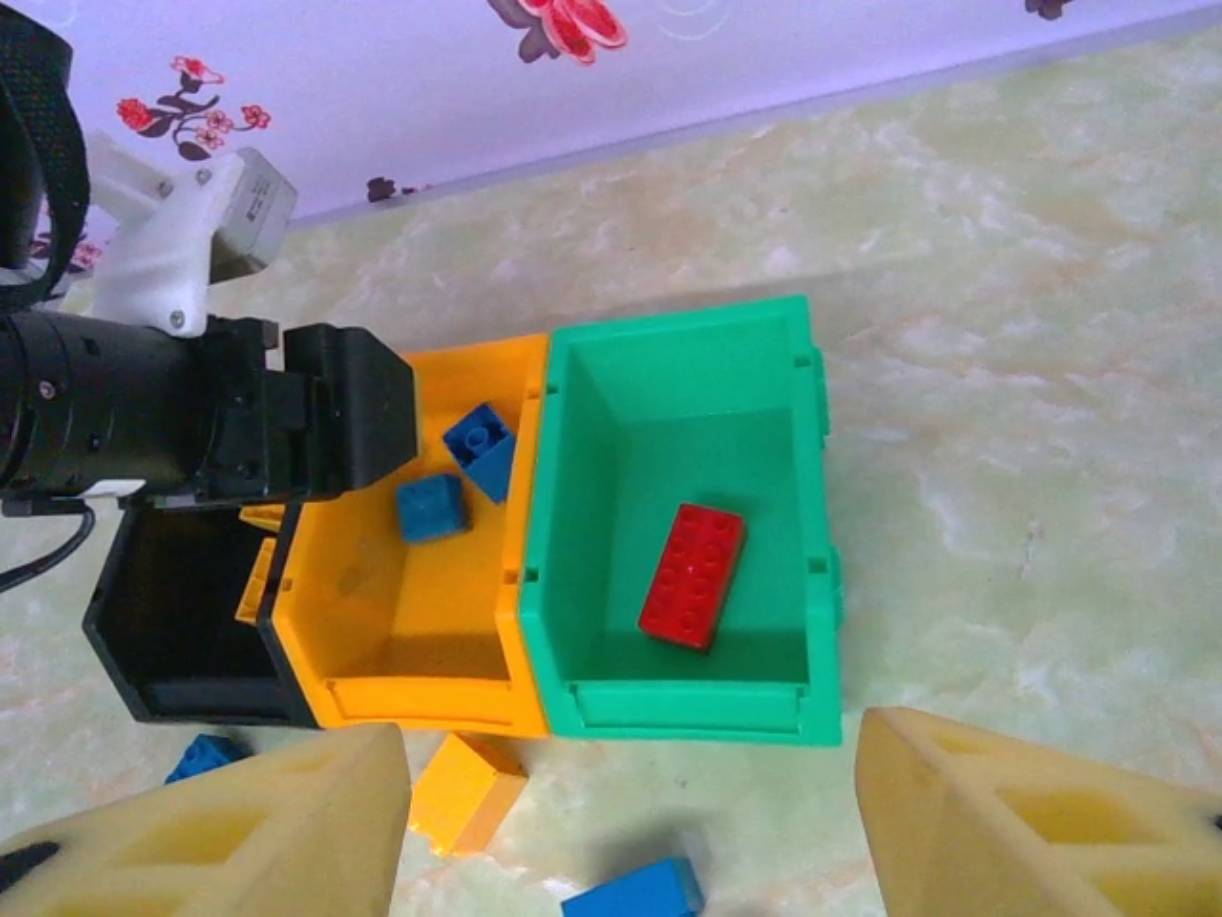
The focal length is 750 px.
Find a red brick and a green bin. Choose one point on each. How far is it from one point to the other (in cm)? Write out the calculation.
Red brick: at (694, 574), depth ≈ 34.0 cm
Green bin: at (686, 709), depth ≈ 29.9 cm
Difference across the image ≈ 4.9 cm
Depth difference = 34.0 - 29.9 = 4.1 cm
Distance = sqrt(difference across the image^2 + depth difference^2) = sqrt(4.9^2 + 4.1^2) = 6.4 cm
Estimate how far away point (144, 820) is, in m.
0.068
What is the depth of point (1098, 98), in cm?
41.4
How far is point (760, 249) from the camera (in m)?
0.442
